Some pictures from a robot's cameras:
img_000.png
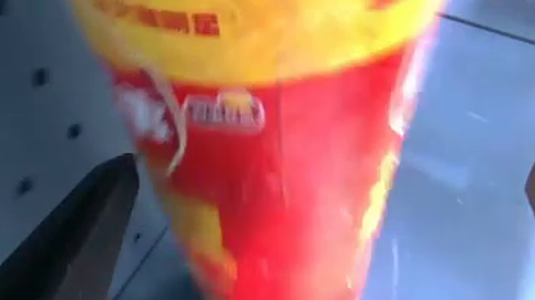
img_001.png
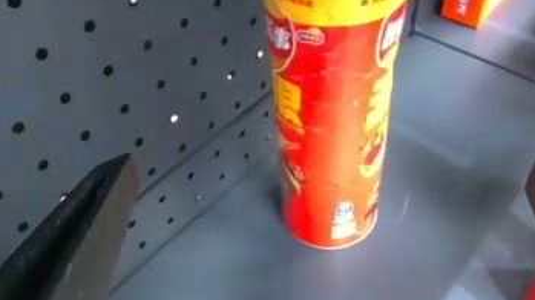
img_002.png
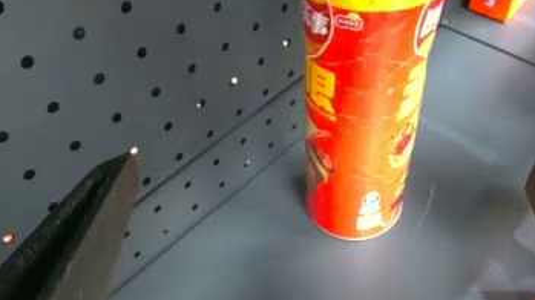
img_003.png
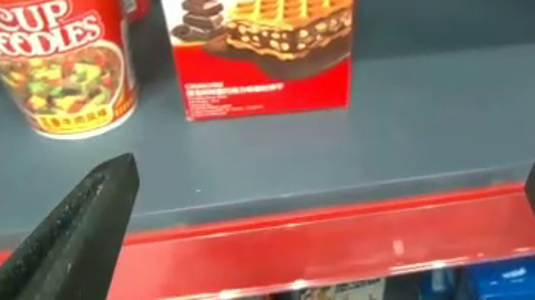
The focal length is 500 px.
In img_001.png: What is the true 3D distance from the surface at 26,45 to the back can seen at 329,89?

It comes to 4.9 inches.

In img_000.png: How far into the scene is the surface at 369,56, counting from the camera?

Approximately 2.6 inches.

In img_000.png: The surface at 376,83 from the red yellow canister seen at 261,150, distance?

It's about 0.8 inches.

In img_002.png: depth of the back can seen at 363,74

Around 8.6 inches.

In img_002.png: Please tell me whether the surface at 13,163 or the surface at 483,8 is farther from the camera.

the surface at 483,8

